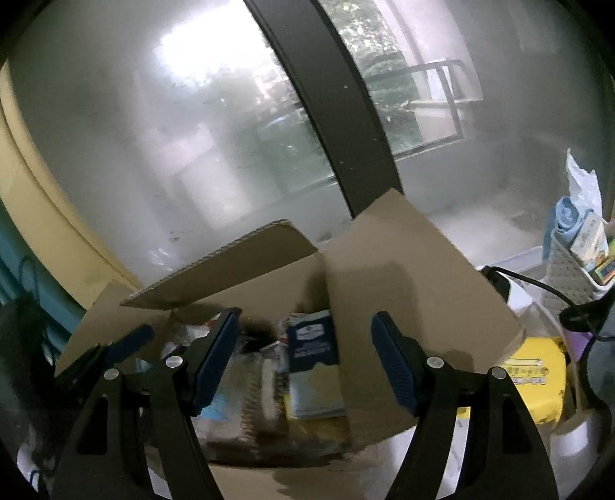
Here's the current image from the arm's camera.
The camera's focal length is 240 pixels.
Operator: Please estimate how far the surface at [258, 412] lies from the surface at [475, 213].
A) 0.403 m
B) 0.851 m
Robot: A)
Operator: Which of the surface at [200, 198] and the surface at [471, 292] is the camera farther from?
A) the surface at [200, 198]
B) the surface at [471, 292]
Robot: A)
Operator: Depth-wise, the surface at [296, 327] or the surface at [258, 412]: which comes first?
A) the surface at [296, 327]
B) the surface at [258, 412]
Robot: B)
Operator: what is distance of the surface at [475, 213] to the camera
A) 0.192 m
B) 0.304 m
Robot: B)
Operator: Order the surface at [117, 168] and the surface at [469, 106] by distance to the camera: which is closest?
A) the surface at [117, 168]
B) the surface at [469, 106]
Robot: B)
Operator: What is the Euclidean distance between the surface at [296, 327] and the surface at [117, 168]?
A) 0.212 m
B) 0.974 m
C) 0.352 m
D) 0.585 m
Robot: C)
Operator: Work out how far the surface at [471, 292] is from the surface at [469, 106].
A) 0.271 m
B) 0.740 m
C) 1.222 m
D) 0.448 m
Robot: A)
